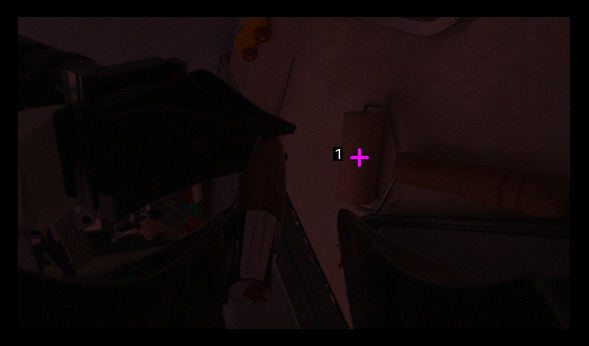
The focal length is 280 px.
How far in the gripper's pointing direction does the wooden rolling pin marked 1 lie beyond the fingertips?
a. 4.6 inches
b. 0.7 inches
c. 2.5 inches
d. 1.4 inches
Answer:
a.
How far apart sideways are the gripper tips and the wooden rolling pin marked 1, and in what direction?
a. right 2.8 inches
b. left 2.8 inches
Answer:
a.
